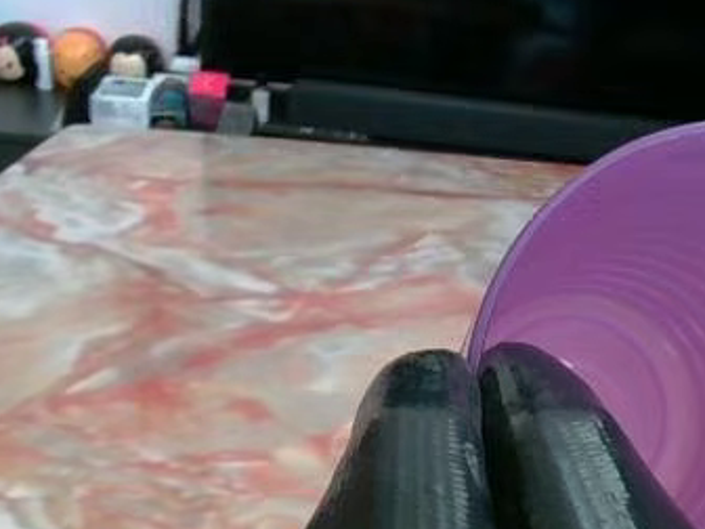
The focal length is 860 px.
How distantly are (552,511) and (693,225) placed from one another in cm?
8.7

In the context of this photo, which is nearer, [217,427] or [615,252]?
[615,252]

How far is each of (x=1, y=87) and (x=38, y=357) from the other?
1.298 m

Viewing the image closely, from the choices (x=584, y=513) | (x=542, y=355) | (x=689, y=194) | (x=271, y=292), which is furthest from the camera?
(x=271, y=292)

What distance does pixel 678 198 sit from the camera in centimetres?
13.1

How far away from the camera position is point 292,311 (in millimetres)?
528

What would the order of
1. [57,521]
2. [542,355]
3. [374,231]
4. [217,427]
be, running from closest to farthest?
[542,355] → [57,521] → [217,427] → [374,231]

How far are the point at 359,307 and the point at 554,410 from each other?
0.466 metres

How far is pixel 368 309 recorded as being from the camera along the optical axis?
1.766 feet

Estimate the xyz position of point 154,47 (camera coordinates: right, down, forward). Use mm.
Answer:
(-376, -413, 1684)

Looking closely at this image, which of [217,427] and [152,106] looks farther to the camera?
[152,106]

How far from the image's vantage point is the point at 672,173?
0.410 feet

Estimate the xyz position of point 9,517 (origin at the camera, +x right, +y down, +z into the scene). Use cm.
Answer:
(-13.6, 10.1, 34.1)

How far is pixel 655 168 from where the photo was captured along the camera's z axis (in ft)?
0.403

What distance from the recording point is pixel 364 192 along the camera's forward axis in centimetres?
76.4

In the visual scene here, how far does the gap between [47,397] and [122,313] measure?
9.7cm

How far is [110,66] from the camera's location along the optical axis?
161.4cm

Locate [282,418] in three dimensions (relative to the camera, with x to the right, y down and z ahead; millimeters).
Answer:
(-34, 76, 418)

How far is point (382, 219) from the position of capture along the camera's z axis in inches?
27.43

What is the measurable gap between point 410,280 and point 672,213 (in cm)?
45.0

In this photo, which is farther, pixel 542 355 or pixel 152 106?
pixel 152 106

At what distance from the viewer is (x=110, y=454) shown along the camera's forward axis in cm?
38.3
